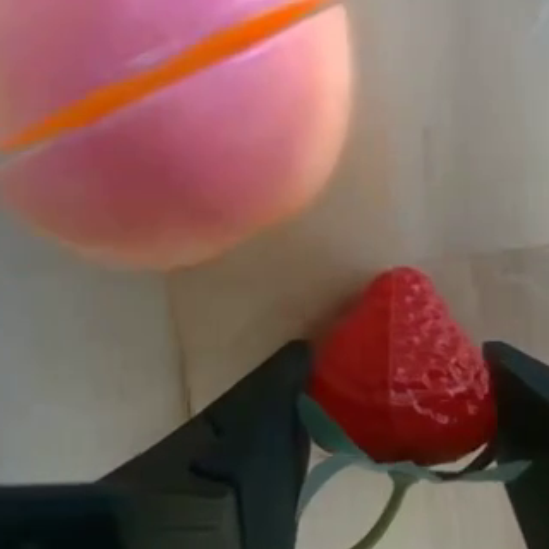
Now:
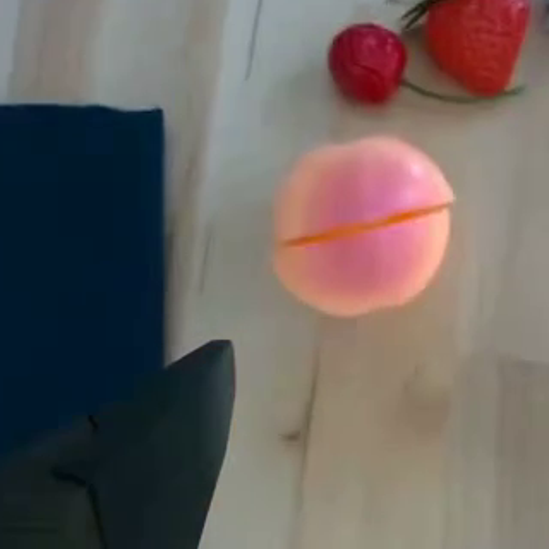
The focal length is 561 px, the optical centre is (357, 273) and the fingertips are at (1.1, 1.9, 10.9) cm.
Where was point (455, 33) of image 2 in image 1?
out of view
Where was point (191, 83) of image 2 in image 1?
out of view
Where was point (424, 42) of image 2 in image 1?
out of view
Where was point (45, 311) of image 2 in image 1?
out of view
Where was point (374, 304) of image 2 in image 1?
[234, 235]
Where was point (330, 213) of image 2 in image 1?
[51, 73]
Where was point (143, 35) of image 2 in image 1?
out of view
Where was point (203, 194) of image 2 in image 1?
out of view
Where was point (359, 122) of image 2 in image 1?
out of view
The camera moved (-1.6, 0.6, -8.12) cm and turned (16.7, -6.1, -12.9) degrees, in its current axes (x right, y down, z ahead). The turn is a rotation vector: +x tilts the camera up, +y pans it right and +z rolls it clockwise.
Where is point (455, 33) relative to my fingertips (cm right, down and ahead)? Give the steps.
Match in image 1: out of view, so can't triangulate
Depth by eye ≈ 17.8 cm
Right of the camera = (x - centre x) × depth / focal length = (455 - 357) × 17.8 / 561 = 3.1 cm
Down from the camera = (y - centre y) × depth / focal length = (33 - 273) × 17.8 / 561 = -7.6 cm
From the fingertips = (right, down, depth) - fingertips = (3.1, -7.6, 17.8) - (1.1, 1.9, 10.9) = (2.0, -9.5, 6.9) cm
Would the fingertips close on that exact spot? no
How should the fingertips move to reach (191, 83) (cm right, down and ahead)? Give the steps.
Match in image 1: out of view, so can't triangulate
Depth by eye ≈ 19.9 cm
Right of the camera = (x - centre x) × depth / focal length = (191 - 357) × 19.9 / 561 = -5.9 cm
Down from the camera = (y - centre y) × depth / focal length = (83 - 273) × 19.9 / 561 = -6.7 cm
From the fingertips = (right, down, depth) - fingertips = (-5.9, -6.7, 19.9) - (1.1, 1.9, 10.9) = (-7.0, -8.6, 9.0) cm
Would the fingertips close on that exact spot? no
